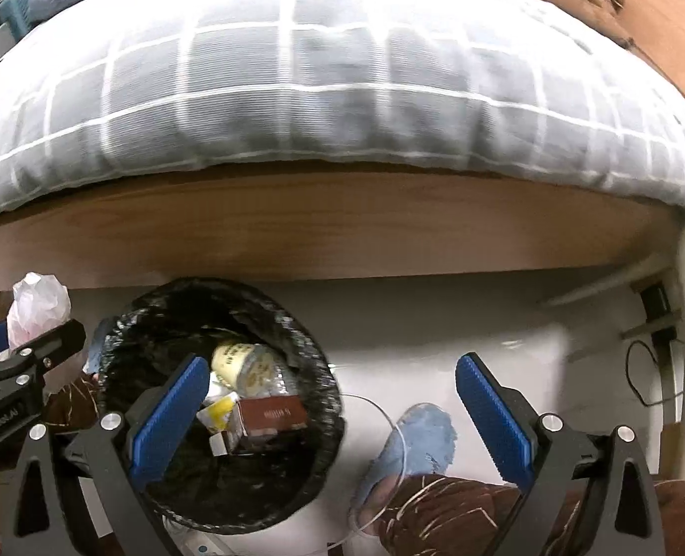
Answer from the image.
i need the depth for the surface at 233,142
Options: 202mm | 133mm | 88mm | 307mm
133mm
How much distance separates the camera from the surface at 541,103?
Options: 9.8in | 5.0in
5.0in
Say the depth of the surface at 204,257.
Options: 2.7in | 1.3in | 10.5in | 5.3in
10.5in
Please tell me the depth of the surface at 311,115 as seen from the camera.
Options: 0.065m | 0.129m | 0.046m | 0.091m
0.129m
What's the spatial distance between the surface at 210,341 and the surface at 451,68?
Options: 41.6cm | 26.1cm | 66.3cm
41.6cm
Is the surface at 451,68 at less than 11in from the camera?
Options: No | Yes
Yes
